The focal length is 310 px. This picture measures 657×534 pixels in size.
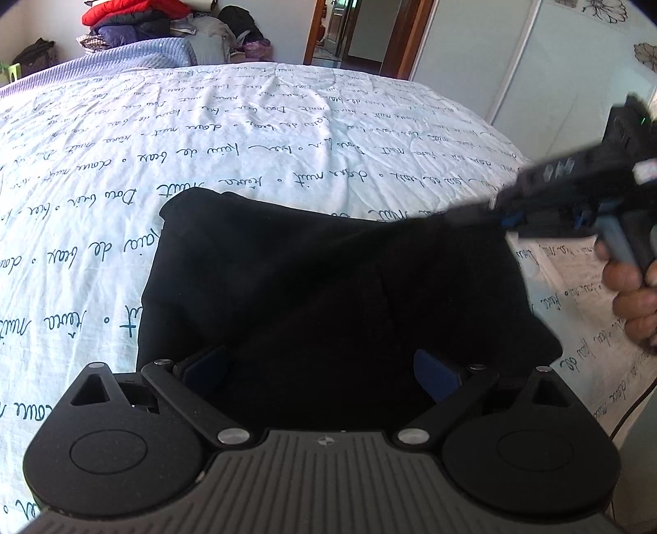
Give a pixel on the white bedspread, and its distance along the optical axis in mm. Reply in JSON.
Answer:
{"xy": [246, 136], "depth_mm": 333}

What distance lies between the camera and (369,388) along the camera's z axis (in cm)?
14.0

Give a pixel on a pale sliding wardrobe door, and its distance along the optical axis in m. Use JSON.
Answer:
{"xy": [513, 61], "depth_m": 0.729}

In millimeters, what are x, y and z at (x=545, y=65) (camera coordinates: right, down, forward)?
(710, -671, 601)

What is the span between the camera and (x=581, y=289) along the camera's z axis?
274 mm

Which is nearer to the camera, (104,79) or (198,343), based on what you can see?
(198,343)

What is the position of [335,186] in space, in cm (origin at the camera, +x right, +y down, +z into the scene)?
(1.2, -8.8, 29.6)

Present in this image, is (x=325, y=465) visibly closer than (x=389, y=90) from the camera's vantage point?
Yes

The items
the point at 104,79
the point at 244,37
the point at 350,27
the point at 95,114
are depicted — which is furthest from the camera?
the point at 350,27

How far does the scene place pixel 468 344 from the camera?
0.165 metres

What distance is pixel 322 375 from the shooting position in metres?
0.140

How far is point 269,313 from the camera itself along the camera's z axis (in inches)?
6.15

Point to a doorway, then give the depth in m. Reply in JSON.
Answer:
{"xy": [353, 33], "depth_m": 3.191}

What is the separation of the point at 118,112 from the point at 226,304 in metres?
0.432

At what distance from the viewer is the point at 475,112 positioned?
986mm

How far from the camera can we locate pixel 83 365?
137 mm

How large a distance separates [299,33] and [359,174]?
98.74 inches

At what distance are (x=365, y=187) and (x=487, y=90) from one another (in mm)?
1038

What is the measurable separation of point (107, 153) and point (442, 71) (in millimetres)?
1469

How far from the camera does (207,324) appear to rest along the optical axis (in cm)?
14.6
